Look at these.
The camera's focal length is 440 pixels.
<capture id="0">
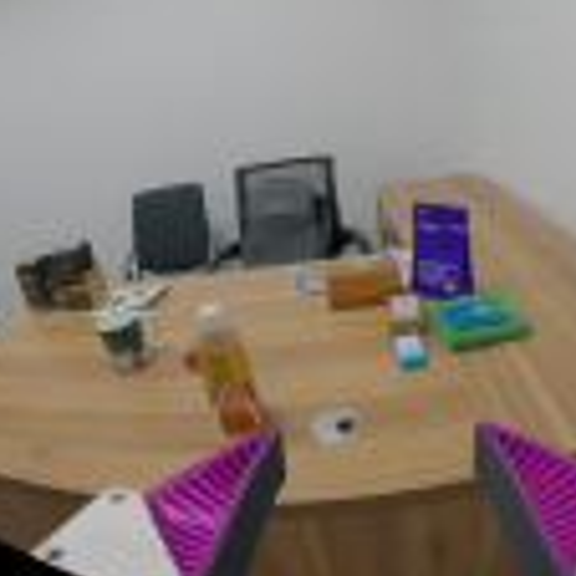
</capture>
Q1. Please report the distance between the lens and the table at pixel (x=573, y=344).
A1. 64 cm

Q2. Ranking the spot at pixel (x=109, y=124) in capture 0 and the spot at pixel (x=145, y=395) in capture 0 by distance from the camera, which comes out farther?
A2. the spot at pixel (x=109, y=124) in capture 0

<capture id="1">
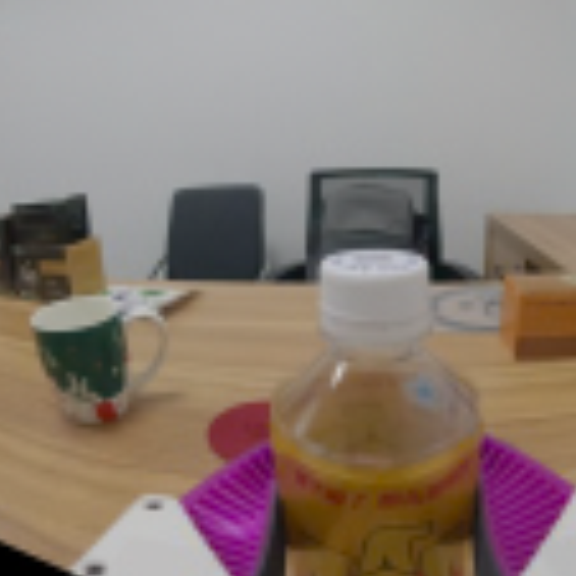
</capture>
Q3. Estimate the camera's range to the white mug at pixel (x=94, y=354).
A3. 33 cm

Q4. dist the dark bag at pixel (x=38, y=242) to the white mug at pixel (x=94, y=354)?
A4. 42 cm

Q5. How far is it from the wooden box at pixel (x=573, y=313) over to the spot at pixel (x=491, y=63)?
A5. 148 cm

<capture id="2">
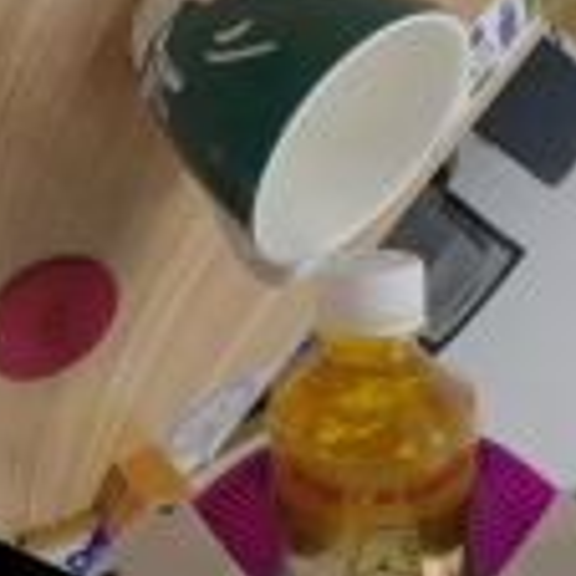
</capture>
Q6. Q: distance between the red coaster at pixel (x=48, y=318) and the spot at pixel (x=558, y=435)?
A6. 167 cm

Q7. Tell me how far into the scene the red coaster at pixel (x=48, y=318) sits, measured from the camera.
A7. 21 cm

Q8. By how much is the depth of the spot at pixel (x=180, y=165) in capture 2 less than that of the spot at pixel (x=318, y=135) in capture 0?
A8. 181 cm

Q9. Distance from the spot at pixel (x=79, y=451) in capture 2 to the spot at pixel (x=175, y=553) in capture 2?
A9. 32 cm

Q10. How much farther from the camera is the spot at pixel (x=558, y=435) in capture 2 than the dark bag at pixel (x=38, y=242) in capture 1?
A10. 71 cm

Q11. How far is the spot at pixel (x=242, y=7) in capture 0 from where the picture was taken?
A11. 178 cm

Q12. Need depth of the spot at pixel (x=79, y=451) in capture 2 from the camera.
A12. 35 cm

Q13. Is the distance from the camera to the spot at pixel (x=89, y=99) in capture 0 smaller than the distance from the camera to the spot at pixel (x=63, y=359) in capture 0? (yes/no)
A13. no

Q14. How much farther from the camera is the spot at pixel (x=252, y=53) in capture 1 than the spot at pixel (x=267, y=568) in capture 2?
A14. 152 cm

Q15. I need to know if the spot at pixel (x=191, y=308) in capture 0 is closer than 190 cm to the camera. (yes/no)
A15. yes

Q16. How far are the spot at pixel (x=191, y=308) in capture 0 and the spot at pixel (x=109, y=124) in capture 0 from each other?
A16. 149 cm

